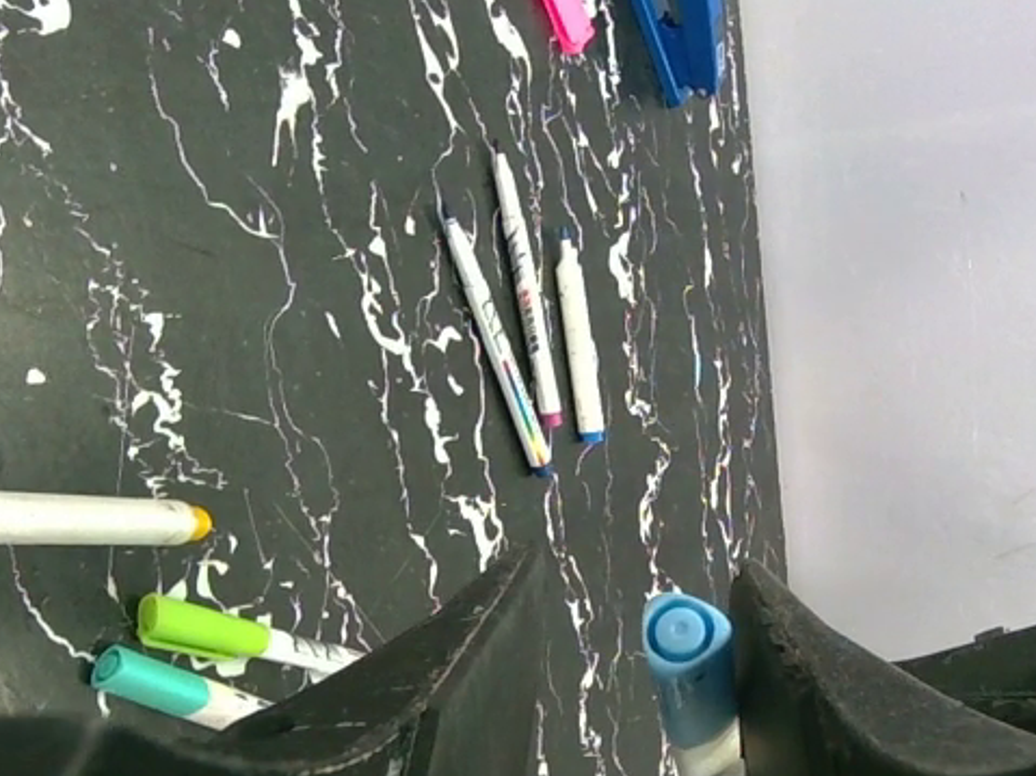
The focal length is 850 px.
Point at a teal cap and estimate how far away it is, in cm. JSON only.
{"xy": [122, 673], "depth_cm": 23.0}
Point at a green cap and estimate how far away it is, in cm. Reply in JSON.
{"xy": [174, 625], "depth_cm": 24.2}
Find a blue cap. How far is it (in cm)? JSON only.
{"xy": [688, 636], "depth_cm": 12.2}
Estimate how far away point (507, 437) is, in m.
0.398
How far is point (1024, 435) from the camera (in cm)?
68.7
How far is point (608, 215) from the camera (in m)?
0.476
